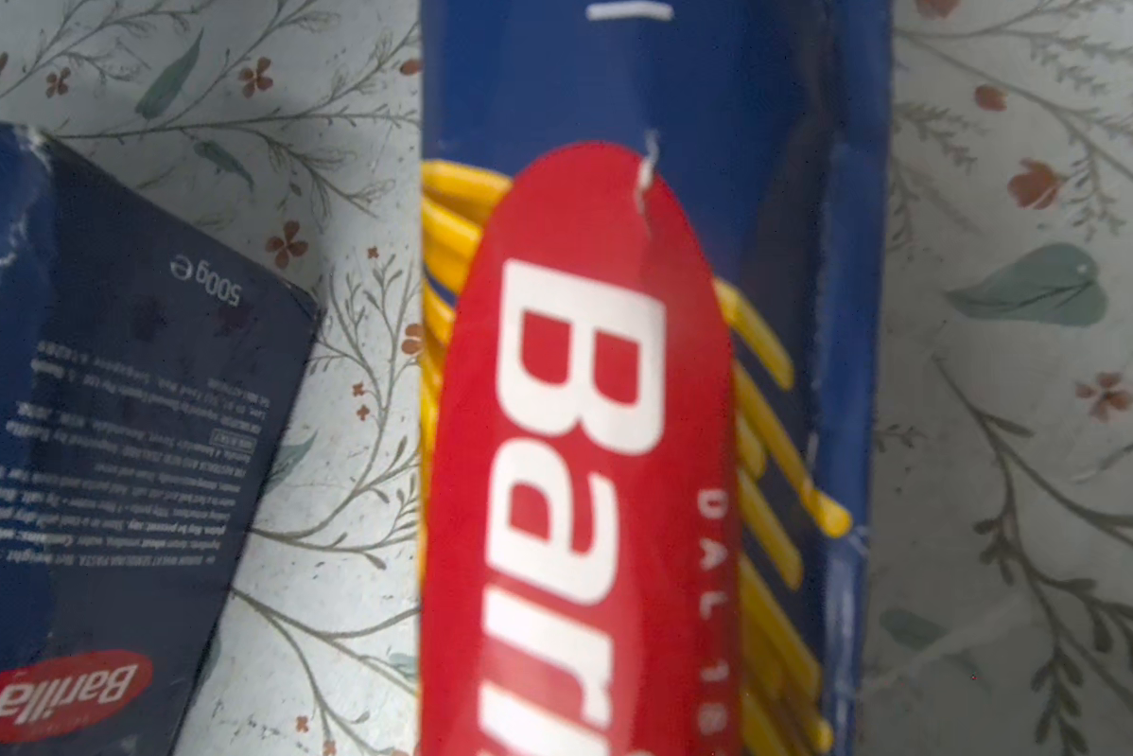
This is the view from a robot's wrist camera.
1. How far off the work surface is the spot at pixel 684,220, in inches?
3.9 in
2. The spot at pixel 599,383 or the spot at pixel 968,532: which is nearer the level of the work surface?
the spot at pixel 968,532
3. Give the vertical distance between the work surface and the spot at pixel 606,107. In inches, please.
3.9 in
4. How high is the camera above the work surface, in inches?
6.0 in
